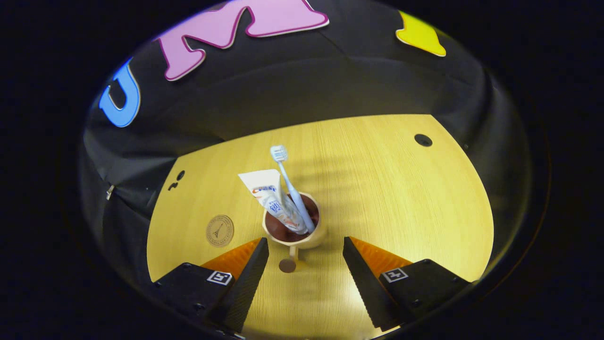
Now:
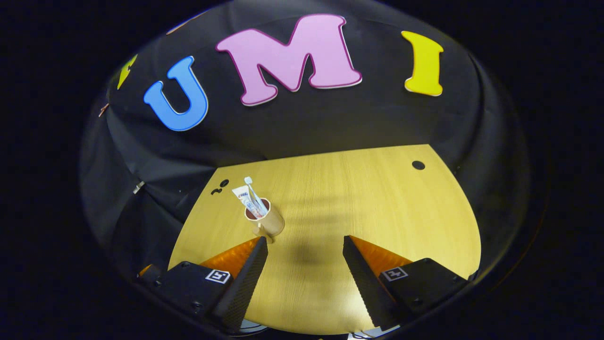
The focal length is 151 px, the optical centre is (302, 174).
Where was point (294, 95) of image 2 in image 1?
[227, 52]
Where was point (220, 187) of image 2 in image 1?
[176, 180]
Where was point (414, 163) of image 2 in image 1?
[417, 137]
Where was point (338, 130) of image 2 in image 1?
[303, 92]
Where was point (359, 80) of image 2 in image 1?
[325, 22]
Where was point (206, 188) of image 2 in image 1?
[165, 183]
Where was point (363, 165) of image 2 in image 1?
[344, 140]
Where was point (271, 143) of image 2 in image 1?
[219, 121]
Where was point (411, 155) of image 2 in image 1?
[412, 127]
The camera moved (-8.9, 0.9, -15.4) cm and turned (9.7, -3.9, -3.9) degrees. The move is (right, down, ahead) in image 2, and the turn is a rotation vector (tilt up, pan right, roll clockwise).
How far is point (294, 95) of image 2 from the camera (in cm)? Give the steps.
Same point in image 1: (227, 52)
Lens distortion: too large to triangulate
Estimated depth ≈ 38.3 cm
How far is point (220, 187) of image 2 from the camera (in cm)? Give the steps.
Same point in image 1: (176, 180)
Lens distortion: too large to triangulate
Estimated depth ≈ 61.7 cm
